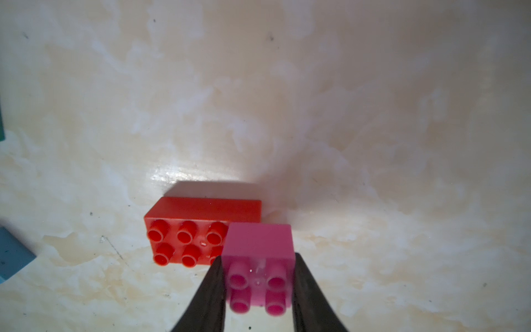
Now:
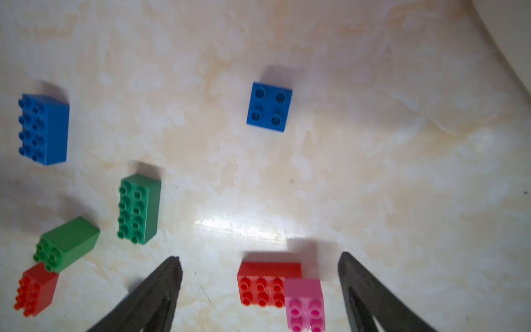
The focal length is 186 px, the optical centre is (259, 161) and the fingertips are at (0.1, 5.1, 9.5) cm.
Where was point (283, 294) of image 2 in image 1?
[223, 249]
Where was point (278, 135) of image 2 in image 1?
out of view
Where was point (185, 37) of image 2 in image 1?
out of view
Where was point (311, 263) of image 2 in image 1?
[283, 200]
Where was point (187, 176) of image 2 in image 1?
out of view
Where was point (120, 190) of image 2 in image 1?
out of view
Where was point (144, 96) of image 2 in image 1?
out of view
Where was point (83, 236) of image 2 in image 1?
out of view
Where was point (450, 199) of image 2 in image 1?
out of view
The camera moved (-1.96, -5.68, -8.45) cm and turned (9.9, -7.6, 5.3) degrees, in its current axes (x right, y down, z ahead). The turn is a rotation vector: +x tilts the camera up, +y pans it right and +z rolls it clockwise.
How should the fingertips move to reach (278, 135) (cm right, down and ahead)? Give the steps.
In image 1: out of view, so can't triangulate
Depth by eye ≈ 17.1 cm
Right of the camera ≈ 1.7 cm
Down from the camera ≈ -2.1 cm
Offset = (right, down, depth) - fingertips = (1.7, -2.1, 17.1) - (0.1, 5.1, 9.5) = (1.6, -7.2, 7.6) cm
Between the fingers? no
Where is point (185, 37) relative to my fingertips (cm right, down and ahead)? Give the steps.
In image 1: out of view, so can't triangulate
Depth by eye ≈ 16.6 cm
Right of the camera ≈ -6.6 cm
Down from the camera ≈ -10.3 cm
Offset = (right, down, depth) - fingertips = (-6.6, -10.3, 16.6) - (0.1, 5.1, 9.5) = (-6.7, -15.4, 7.1) cm
Between the fingers? no
